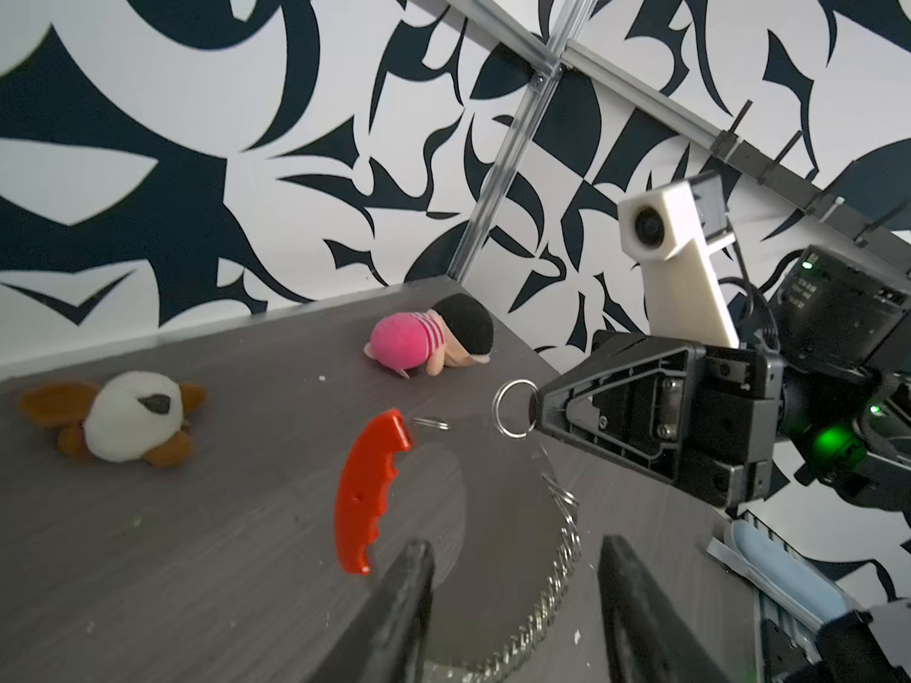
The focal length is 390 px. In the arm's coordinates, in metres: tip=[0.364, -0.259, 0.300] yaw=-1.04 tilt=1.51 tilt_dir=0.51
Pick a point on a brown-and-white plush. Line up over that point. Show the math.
Brown-and-white plush: pixel (121, 421)
Going straight down, the gripper lands: below the picture
Gap right in the picture ~ -0.222 m
Gap up in the picture ~ 0.184 m
Picture right, in the arm's axes = (cos(yaw), sin(yaw)) = (cos(-1.04), sin(-1.04)) = (0.506, -0.862)
Picture up, in the arm's axes = (-sin(yaw), cos(yaw)) = (0.862, 0.506)
Move = gap right * picture right + gap up * picture up = -0.222 * (0.506, -0.862) + 0.184 * (0.862, 0.506) = (0.046, 0.284) m
New position = tip + move = (0.364, -0.259) + (0.046, 0.284) = (0.410, 0.025) m
Length of the move = sqrt(0.046**2 + 0.284**2) = 0.288 m
Lined up before moving (within 0.02 m)? 0.288 >= 0.02, so no
